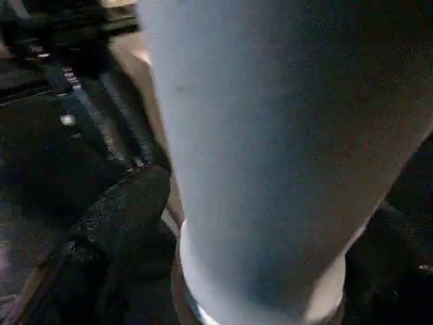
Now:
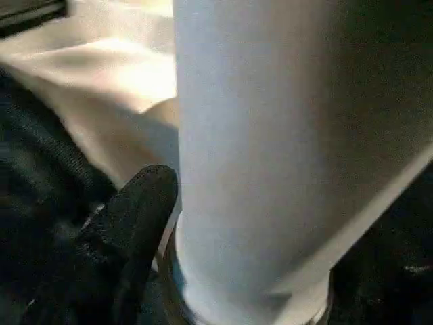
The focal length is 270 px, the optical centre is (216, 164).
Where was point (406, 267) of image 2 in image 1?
on the gripper
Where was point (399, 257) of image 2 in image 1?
on the gripper
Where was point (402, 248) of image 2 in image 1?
on the gripper
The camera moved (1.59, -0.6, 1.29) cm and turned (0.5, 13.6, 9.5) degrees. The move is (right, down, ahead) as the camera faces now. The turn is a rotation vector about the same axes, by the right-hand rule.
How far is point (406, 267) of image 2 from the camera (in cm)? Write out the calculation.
In image 1: it moves with the camera, so can't triangulate
Estimated depth: about 6.3 cm
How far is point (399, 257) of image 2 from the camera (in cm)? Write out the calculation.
In image 1: it moves with the camera, so can't triangulate
Estimated depth: about 6.5 cm
